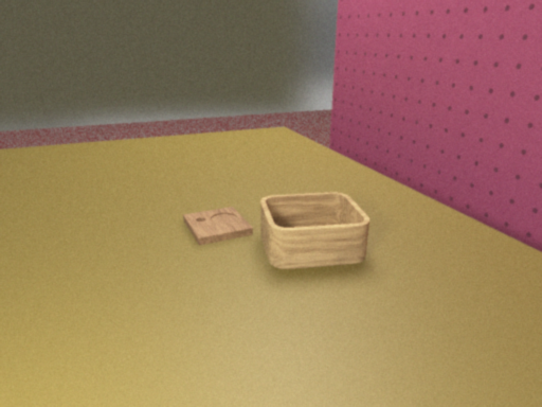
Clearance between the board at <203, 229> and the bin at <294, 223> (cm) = 1.2
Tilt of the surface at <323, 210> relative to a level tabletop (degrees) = 90
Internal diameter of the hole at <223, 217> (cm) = 4.6
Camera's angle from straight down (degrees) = 68
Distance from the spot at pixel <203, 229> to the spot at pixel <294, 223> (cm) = 15.1
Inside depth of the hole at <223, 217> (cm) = 0.3
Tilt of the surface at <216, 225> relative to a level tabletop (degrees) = 5
